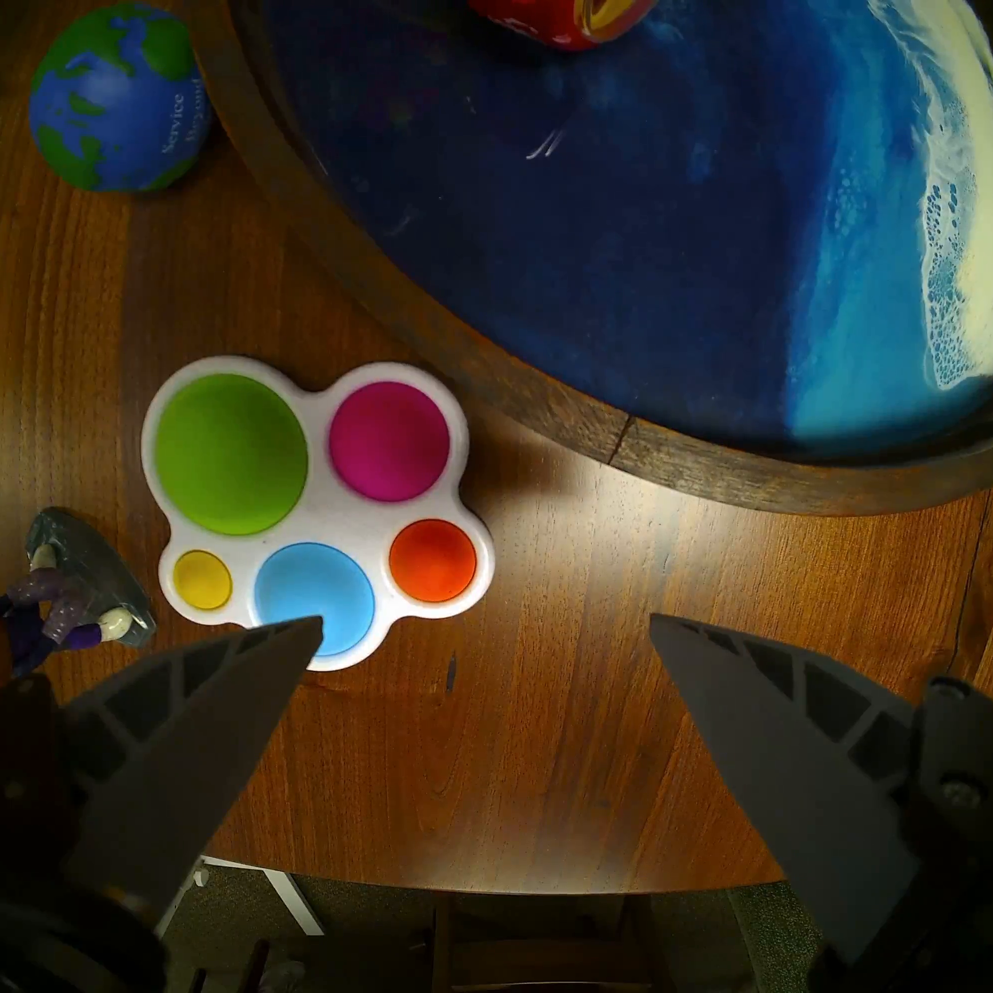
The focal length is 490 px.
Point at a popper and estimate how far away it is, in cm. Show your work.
Pixel: (312, 506)
Opposite edges: (300, 388), (341, 668)
Apparent size = √((341 − 300)² + (668 − 388)²) = 283 px
Physical size ≈ 11.1 cm
Depth = focal length × physical size / apparent size = 490 × 11.1 / 283 = 19.2 cm
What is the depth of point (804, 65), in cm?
14.0
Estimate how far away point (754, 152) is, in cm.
14.8
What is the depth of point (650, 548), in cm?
19.0
